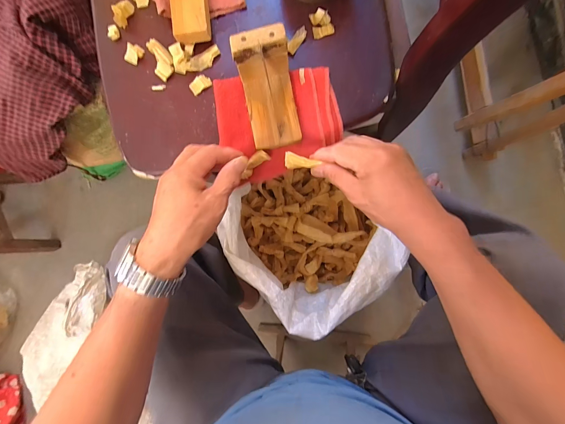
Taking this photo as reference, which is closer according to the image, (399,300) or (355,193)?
(355,193)

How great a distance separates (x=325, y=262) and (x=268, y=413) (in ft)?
1.034

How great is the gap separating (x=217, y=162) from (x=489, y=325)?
299mm

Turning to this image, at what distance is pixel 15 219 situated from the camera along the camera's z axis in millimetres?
857

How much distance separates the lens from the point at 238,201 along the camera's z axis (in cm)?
43.2

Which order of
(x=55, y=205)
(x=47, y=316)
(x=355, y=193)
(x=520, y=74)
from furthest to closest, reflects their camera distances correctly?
1. (x=55, y=205)
2. (x=520, y=74)
3. (x=47, y=316)
4. (x=355, y=193)

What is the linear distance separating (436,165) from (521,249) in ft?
1.585

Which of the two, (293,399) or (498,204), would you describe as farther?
(498,204)

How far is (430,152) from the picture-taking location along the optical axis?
73.2 centimetres

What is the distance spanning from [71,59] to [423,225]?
622 millimetres

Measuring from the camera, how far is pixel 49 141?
0.523 meters

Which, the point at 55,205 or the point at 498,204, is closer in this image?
the point at 498,204

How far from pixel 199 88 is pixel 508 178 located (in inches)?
33.46

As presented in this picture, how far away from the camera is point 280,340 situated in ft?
2.461

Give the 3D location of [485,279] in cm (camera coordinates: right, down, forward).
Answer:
(17.9, 5.9, 24.5)

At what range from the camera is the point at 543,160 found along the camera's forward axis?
29.58 inches

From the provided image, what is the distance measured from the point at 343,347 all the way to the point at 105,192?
847 millimetres

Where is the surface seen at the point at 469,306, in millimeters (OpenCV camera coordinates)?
(168, 85, 249)

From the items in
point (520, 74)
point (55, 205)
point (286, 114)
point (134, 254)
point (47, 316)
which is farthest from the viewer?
point (55, 205)

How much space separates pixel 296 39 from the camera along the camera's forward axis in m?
0.368

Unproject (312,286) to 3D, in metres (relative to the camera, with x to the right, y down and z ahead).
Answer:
(0.058, 0.144, 0.540)

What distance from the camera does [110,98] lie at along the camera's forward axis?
389 millimetres

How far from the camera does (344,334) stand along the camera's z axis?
2.539 ft
